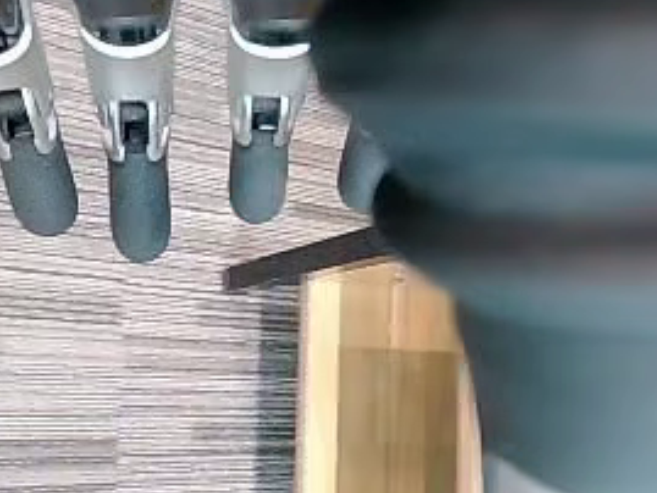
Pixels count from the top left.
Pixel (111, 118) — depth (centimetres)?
14.1 centimetres.

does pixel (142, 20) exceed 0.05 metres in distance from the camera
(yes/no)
Yes.

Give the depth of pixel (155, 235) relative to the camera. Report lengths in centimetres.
16.6 centimetres.

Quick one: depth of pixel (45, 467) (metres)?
0.539 metres.

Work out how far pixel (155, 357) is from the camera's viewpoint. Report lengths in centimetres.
61.2 centimetres.

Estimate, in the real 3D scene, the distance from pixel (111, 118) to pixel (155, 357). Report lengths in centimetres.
49.8 centimetres.

